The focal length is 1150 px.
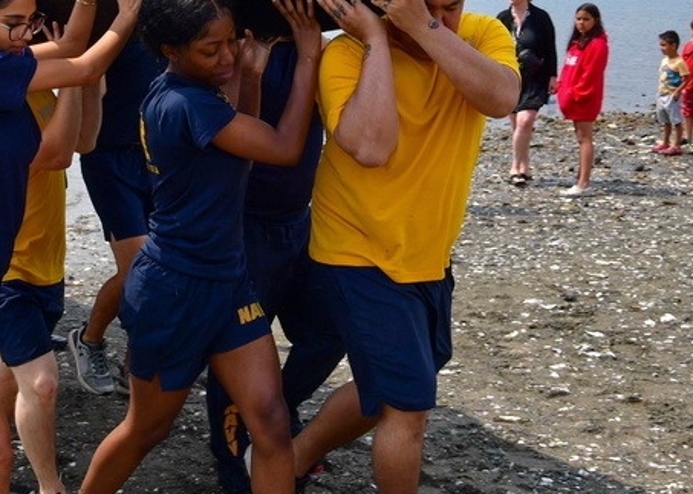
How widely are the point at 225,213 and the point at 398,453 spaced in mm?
965

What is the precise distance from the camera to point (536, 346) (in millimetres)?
6667

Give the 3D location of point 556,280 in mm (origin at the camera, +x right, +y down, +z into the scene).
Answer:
(1401, 219, 7998)

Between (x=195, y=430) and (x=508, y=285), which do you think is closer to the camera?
(x=195, y=430)

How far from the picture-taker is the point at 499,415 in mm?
5686

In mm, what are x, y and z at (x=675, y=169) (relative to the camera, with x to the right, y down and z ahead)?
(3558, -865, 12949)

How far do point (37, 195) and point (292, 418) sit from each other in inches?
57.3

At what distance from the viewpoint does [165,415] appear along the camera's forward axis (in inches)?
153

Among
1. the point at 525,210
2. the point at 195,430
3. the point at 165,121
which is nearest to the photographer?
the point at 165,121

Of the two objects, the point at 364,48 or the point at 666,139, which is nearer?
the point at 364,48

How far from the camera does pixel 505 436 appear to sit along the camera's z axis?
213 inches

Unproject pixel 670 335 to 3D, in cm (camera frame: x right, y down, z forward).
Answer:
(183, 50, 684)

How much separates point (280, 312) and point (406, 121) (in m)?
1.15

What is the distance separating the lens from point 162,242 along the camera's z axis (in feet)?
12.3

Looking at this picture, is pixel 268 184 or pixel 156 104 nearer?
pixel 156 104

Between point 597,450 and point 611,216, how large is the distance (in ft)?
17.2

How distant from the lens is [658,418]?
563 centimetres

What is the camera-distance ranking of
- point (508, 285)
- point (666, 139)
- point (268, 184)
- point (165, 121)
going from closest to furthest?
point (165, 121), point (268, 184), point (508, 285), point (666, 139)

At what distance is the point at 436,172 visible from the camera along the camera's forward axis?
3821 millimetres

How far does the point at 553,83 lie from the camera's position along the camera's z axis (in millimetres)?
11017

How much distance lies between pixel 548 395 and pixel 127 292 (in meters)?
2.82

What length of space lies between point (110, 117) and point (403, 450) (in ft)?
8.42

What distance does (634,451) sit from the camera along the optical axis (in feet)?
17.2
